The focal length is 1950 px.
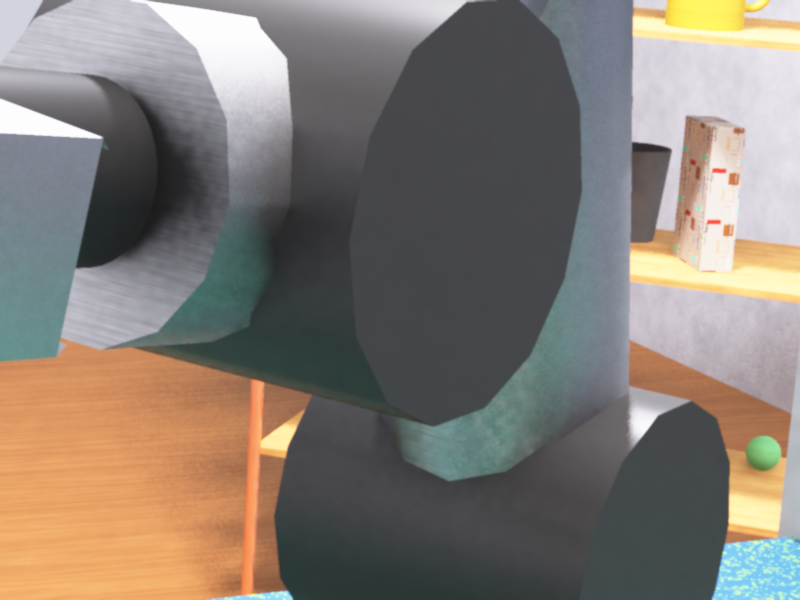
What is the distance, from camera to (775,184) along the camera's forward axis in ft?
12.04

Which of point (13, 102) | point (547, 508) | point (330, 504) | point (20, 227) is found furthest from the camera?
point (330, 504)

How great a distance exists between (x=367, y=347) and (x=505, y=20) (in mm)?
85

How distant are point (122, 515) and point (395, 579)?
7.722 ft

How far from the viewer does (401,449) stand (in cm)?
60.0

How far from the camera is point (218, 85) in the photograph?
0.41 metres

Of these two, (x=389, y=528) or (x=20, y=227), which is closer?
(x=20, y=227)

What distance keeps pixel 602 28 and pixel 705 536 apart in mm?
179

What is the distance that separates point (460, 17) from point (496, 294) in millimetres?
73

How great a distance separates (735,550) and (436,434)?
1.262 feet

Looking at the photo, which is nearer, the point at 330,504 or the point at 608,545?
the point at 608,545

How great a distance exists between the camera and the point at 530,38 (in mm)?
466

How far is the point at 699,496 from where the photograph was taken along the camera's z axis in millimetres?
620

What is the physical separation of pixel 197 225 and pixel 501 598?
20.5 centimetres

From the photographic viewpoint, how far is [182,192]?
418mm

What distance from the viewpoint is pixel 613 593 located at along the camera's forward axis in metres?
0.58

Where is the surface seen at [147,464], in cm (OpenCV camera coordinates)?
(-40.6, 26.5, 314.0)

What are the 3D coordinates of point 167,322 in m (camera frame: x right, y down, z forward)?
(-0.050, 0.005, 0.423)

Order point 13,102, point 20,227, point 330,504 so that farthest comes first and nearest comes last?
1. point 330,504
2. point 13,102
3. point 20,227

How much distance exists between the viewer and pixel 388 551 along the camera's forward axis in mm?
597

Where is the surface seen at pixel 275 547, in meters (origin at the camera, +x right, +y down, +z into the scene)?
(-0.180, 0.357, 2.817)

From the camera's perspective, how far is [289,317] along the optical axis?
0.44m

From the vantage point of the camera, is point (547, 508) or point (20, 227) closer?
point (20, 227)
